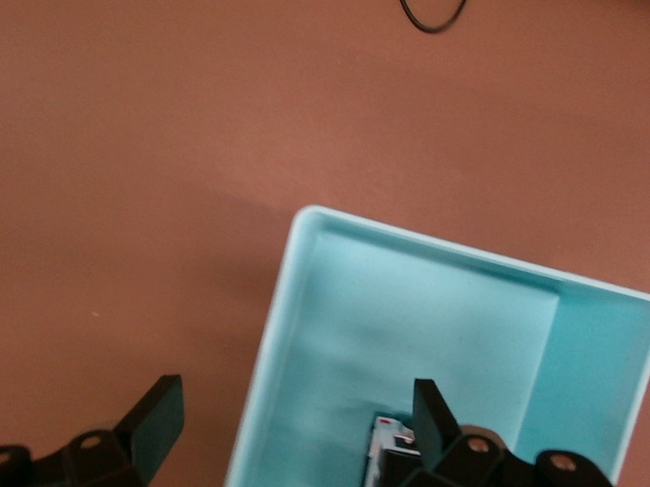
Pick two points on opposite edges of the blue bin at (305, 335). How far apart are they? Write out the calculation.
Actual size ≈ 23.5 cm
Opposite edges: (263, 344), (629, 439)
Size in pixels = √((629 - 263)² + (439 - 344)²) = 378 px
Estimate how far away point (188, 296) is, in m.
0.358
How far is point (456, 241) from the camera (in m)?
0.347
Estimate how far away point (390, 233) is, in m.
0.262
